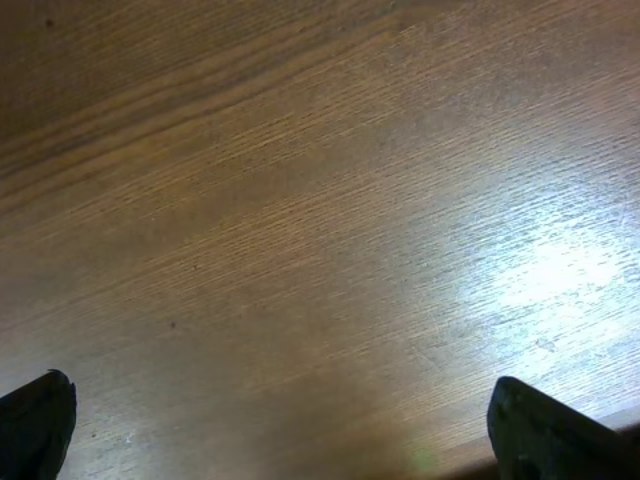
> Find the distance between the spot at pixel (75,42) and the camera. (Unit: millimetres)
228 mm
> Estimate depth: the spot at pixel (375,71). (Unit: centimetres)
24.6 cm
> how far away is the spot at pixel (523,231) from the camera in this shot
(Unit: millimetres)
280 mm
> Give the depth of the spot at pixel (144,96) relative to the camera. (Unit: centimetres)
23.9 cm
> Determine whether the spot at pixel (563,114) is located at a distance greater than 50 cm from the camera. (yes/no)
no
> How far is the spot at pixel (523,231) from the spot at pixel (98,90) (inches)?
10.6 in
